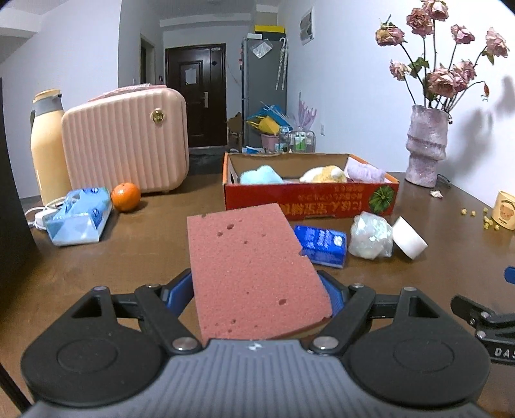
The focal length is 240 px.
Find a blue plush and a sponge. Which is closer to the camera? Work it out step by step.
Blue plush: pixel (265, 174), depth: about 39.2 cm
Sponge: pixel (256, 289), depth: about 12.0 cm
Compare the depths: 12.0 < 39.2
Closer: sponge
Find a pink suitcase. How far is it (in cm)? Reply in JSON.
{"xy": [129, 134], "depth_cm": 44.1}
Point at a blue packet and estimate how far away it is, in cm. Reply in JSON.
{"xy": [324, 247], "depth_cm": 29.8}
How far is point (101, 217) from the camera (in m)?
0.361
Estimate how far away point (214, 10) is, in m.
3.096
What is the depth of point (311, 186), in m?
0.382
